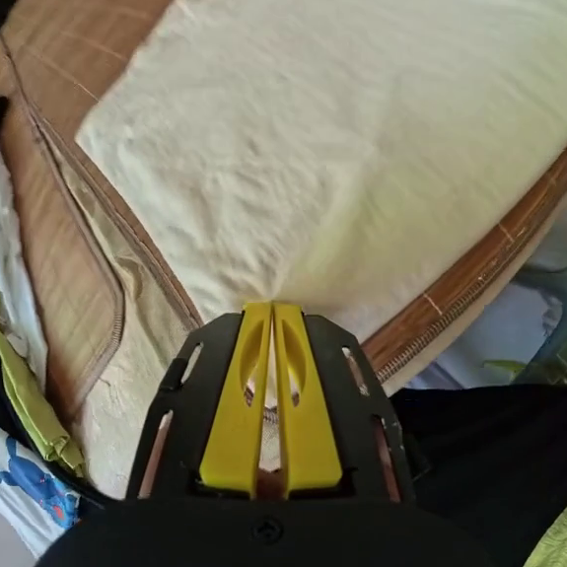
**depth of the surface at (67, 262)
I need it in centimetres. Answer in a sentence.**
The surface at (67, 262) appears at a camera distance of 38.4 cm.

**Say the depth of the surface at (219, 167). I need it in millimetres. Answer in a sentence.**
From the lens, the surface at (219, 167) is about 280 mm away.

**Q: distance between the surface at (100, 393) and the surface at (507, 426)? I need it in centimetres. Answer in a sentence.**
Measured point to point, the surface at (100, 393) and the surface at (507, 426) are 56.4 cm apart.

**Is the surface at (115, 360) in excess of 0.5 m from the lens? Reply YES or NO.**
NO

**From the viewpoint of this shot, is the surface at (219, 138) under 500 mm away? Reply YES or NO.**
YES

